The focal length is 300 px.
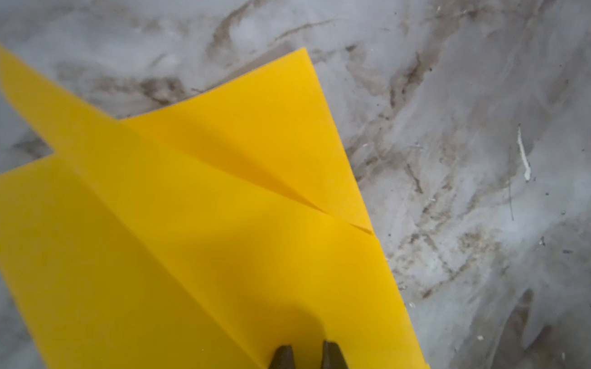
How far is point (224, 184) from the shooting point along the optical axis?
0.294 feet

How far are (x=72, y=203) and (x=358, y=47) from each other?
93 mm

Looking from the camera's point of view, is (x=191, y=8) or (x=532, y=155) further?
(x=532, y=155)

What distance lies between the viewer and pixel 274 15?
0.094 m

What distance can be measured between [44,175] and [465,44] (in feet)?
0.441

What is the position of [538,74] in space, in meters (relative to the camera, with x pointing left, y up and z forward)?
(-0.090, 0.038, 0.110)

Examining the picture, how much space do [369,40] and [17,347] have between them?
0.131 meters

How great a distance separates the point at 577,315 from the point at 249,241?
0.132 metres

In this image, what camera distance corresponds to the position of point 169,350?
0.289ft

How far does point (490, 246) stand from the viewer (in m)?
0.108

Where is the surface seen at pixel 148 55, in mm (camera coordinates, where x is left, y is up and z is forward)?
(41, 34, 88)

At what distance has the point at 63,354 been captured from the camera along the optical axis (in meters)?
0.085

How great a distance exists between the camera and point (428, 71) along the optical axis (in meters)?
0.103

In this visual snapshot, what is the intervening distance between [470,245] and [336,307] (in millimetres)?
53

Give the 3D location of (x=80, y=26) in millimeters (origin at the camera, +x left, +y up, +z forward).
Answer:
(58, 40, 85)

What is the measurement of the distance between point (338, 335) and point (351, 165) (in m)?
0.051

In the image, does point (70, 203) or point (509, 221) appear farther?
point (509, 221)

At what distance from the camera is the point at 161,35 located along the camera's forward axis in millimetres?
89

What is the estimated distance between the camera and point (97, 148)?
0.085 metres

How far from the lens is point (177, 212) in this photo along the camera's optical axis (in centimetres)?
8.7
